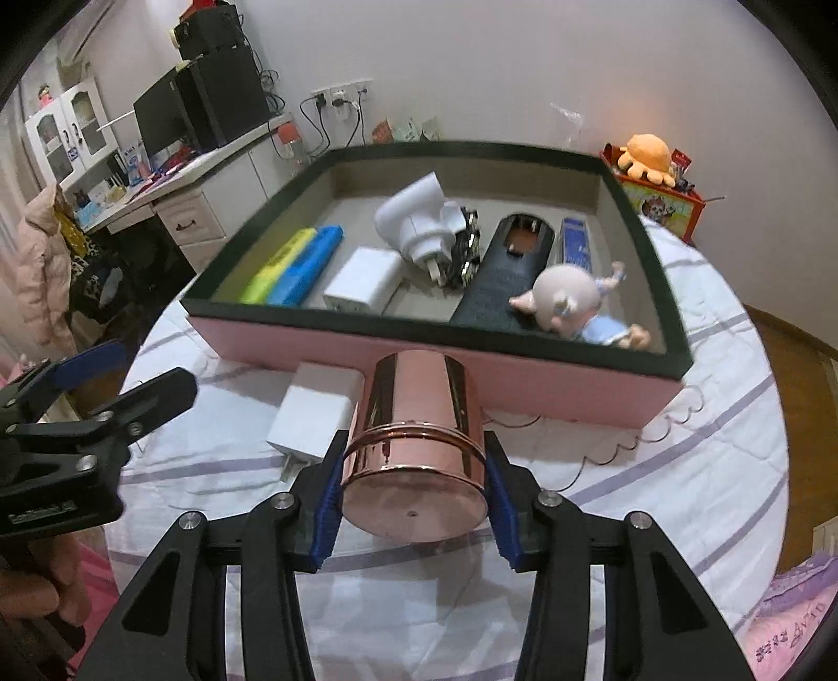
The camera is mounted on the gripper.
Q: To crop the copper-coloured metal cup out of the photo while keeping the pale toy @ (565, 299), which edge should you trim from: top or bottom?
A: Bottom
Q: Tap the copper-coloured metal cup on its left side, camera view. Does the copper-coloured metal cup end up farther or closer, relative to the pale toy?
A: Closer
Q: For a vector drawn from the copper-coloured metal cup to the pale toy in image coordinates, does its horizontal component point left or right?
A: Right
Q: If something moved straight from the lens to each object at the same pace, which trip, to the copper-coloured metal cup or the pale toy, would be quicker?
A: The copper-coloured metal cup
